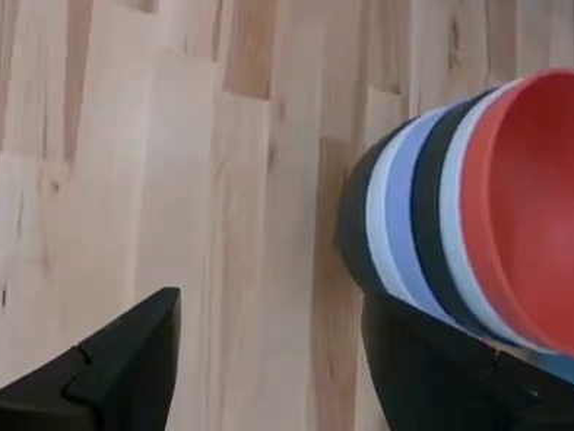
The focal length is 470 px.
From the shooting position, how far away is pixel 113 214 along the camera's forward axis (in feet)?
0.990

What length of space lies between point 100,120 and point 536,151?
0.285 m

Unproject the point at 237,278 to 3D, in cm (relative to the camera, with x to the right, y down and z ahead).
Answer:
(-3.6, 4.5, 33.8)

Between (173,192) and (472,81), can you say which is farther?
(472,81)

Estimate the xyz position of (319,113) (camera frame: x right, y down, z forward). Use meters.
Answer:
(0.024, -0.081, 0.385)

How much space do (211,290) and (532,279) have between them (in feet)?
0.694

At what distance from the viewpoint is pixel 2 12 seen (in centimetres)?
28.3

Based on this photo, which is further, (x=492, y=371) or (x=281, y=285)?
(x=281, y=285)

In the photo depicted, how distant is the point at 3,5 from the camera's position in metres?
0.284

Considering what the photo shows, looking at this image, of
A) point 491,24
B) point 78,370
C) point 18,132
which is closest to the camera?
point 78,370

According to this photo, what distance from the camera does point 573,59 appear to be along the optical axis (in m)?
0.544

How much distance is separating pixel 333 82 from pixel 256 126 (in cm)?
8.3

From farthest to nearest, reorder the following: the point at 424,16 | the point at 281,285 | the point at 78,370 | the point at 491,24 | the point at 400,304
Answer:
the point at 491,24
the point at 424,16
the point at 281,285
the point at 400,304
the point at 78,370

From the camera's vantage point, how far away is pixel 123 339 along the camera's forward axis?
0.076 m

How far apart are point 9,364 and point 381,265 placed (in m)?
0.233

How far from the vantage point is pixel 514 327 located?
0.246 m

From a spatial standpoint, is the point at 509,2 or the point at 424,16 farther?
the point at 509,2

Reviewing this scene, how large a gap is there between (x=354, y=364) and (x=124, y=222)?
0.682 ft

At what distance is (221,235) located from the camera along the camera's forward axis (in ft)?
1.100

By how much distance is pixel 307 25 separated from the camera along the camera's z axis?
1.278ft

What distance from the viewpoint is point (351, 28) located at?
410 millimetres

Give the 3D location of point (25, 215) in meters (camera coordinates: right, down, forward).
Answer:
(-0.162, 0.000, 0.277)
